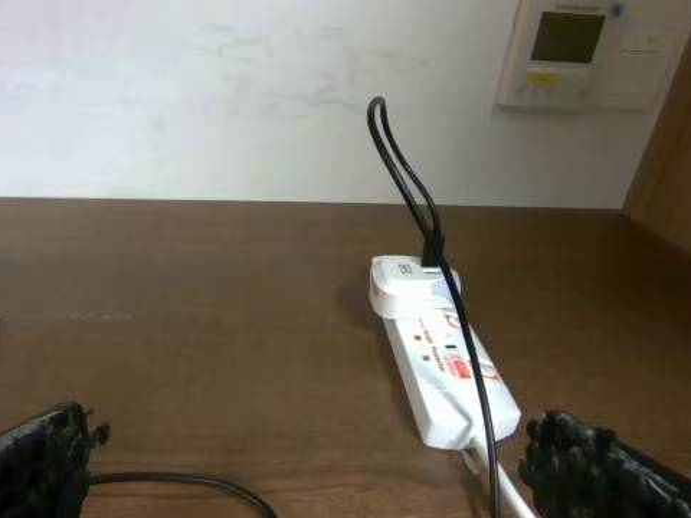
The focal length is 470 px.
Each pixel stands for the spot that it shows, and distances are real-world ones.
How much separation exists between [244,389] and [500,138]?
0.479m

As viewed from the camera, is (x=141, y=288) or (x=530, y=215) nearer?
(x=141, y=288)

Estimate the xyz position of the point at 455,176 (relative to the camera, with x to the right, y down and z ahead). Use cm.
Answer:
(14.8, -11.3, 64.6)

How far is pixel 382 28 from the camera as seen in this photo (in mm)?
533

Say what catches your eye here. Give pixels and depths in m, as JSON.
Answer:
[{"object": "small pale control panel", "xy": [579, 52], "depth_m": 0.580}, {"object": "plain white wall", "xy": [147, 87], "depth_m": 0.521}]

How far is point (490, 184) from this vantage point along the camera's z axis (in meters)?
0.662

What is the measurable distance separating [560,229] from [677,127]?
0.649 ft

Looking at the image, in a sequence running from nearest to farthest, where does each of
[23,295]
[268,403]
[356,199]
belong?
[268,403], [23,295], [356,199]

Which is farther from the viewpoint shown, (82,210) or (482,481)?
(82,210)

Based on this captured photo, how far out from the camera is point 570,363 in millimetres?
391

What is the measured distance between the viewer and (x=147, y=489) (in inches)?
9.96

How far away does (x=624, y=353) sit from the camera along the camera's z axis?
0.411m

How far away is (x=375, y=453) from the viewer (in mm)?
292

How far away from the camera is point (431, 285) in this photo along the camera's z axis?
37.1 cm

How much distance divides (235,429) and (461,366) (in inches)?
6.28

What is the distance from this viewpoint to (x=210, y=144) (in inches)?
22.34

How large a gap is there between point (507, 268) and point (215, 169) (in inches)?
14.52

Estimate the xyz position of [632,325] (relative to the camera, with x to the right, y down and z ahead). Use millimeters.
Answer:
(265, 62, 448)
